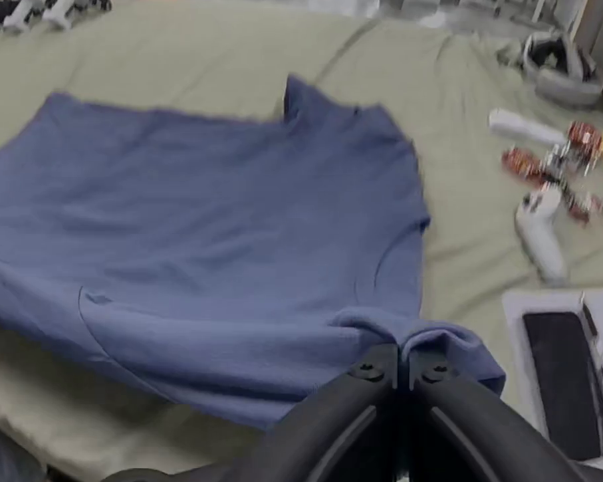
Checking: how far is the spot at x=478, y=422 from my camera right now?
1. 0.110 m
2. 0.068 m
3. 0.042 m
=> 2
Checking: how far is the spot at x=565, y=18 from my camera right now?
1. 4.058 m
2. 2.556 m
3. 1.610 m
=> 2
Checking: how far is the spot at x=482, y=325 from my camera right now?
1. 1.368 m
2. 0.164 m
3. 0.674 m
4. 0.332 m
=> 4
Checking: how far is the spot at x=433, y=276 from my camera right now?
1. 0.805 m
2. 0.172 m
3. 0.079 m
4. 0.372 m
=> 4
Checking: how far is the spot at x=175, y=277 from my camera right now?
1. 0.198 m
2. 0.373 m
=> 2
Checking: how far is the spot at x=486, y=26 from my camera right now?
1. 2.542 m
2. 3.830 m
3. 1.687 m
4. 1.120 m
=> 1
